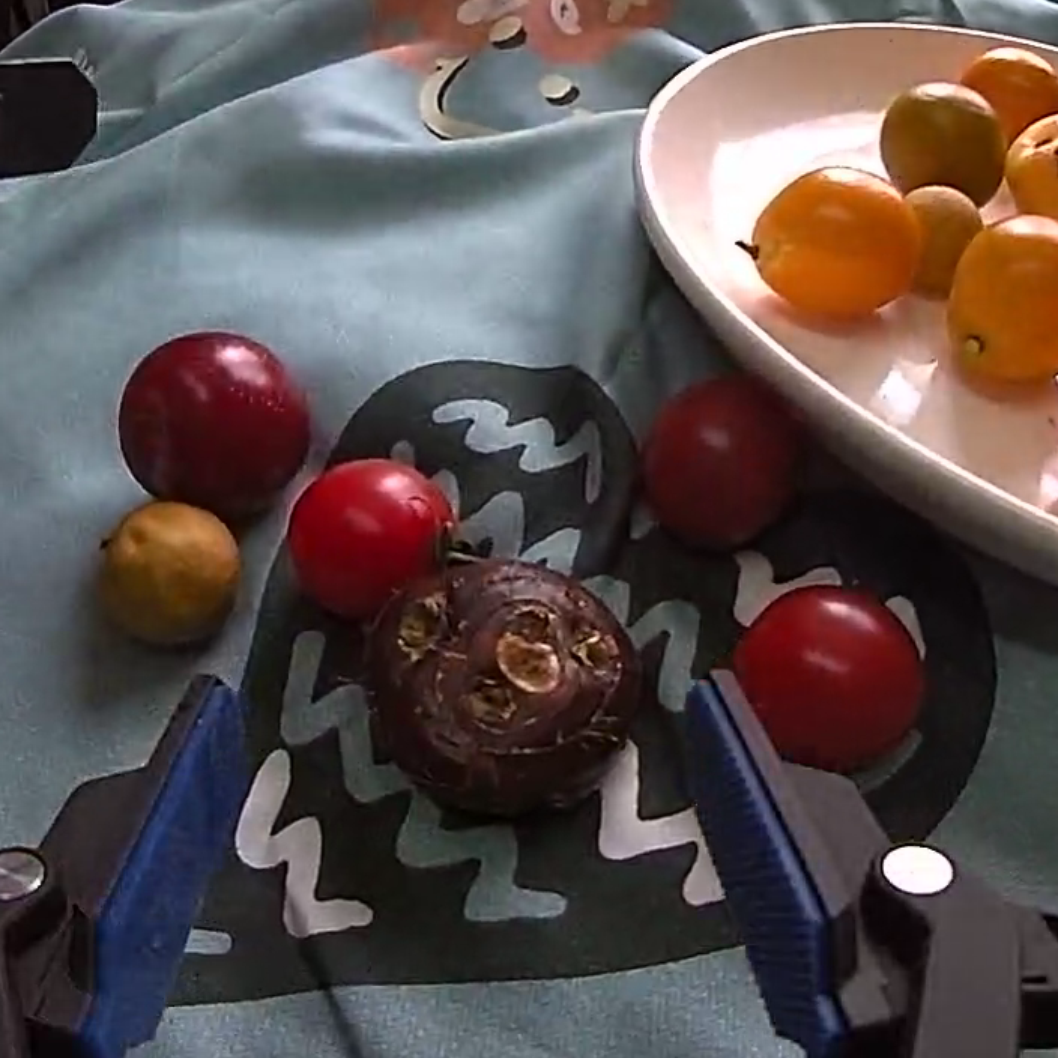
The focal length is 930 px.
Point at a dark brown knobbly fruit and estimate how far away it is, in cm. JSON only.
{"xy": [505, 689], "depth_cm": 13.5}
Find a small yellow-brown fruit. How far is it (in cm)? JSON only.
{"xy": [170, 571], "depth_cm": 15.9}
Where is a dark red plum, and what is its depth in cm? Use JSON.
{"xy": [215, 421], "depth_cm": 17.3}
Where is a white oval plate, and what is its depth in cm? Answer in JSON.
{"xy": [761, 117], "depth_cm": 25.8}
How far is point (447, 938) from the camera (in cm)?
12.6
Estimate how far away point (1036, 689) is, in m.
0.138
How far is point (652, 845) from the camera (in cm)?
13.4
